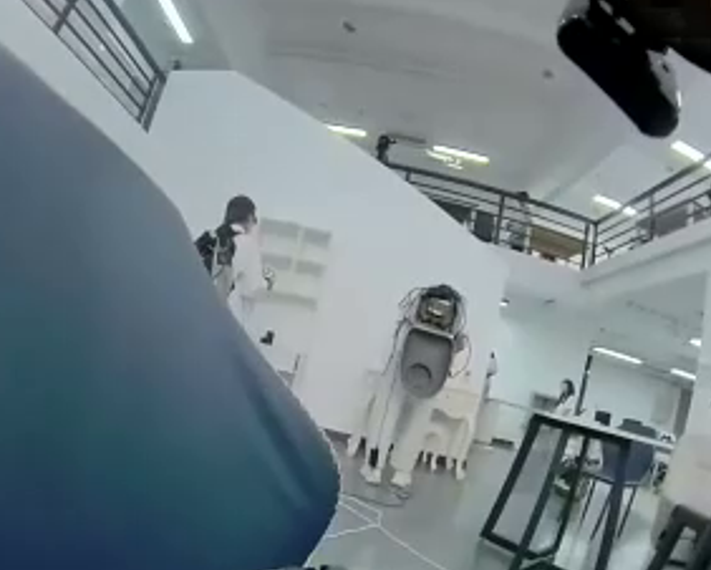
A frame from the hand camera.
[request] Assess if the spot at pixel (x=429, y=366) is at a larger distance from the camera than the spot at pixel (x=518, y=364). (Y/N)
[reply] N
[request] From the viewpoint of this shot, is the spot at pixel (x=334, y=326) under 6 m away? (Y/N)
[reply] Y
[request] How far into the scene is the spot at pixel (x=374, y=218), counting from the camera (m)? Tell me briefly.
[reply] 3.79 m.
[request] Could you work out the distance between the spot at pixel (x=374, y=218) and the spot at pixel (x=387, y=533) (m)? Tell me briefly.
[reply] That's roughly 2.88 m.
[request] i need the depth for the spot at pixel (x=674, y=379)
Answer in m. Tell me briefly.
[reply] Its depth is about 6.58 m.
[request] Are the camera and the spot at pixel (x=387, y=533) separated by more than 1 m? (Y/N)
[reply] Y
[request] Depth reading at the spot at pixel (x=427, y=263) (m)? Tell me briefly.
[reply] Roughly 3.77 m.
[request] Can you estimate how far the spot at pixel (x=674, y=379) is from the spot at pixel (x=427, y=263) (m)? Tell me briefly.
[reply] Estimated: 6.86 m.
